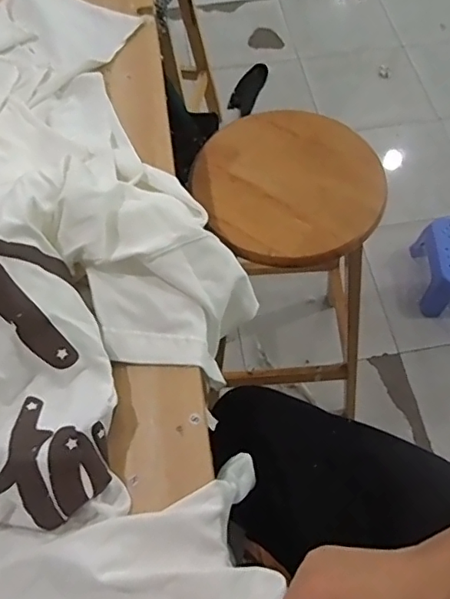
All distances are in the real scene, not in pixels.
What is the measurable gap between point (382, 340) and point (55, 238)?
104.8 centimetres

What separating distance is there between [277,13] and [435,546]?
86.27 inches

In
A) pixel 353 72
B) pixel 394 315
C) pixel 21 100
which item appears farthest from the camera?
pixel 353 72

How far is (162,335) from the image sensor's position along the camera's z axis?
54.8 centimetres

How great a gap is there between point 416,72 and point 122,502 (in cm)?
188.6

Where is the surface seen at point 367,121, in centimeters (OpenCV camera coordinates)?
(48.3, -60.5, 176.7)

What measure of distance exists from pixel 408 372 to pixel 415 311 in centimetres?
19.7

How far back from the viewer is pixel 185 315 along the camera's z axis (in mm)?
556

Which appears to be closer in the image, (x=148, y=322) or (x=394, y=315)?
(x=148, y=322)

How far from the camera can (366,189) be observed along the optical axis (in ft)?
2.477

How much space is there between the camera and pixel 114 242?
53.9 centimetres

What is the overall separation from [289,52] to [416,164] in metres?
0.671

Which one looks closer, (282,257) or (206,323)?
(206,323)

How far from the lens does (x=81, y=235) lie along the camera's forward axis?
521mm

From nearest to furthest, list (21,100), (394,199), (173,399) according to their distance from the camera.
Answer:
(173,399), (21,100), (394,199)

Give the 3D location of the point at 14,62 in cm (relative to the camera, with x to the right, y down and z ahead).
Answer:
(-29.2, -33.1, 75.0)

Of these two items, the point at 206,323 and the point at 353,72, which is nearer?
the point at 206,323

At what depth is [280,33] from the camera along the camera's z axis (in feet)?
6.778

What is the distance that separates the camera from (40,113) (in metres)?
0.691

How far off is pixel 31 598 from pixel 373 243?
129.8 centimetres

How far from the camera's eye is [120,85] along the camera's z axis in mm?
736

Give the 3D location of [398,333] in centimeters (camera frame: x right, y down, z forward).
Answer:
(46.0, 8.9, 139.5)

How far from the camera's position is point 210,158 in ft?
2.576
